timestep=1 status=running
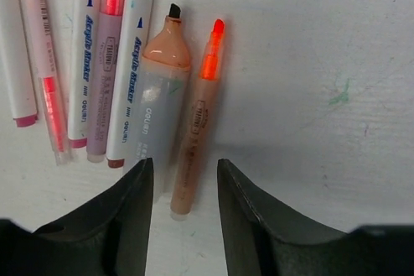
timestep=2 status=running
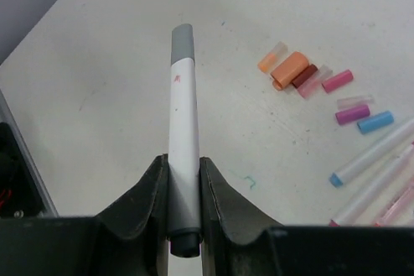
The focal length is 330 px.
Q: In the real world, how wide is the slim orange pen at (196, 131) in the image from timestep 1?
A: About 1.1 cm
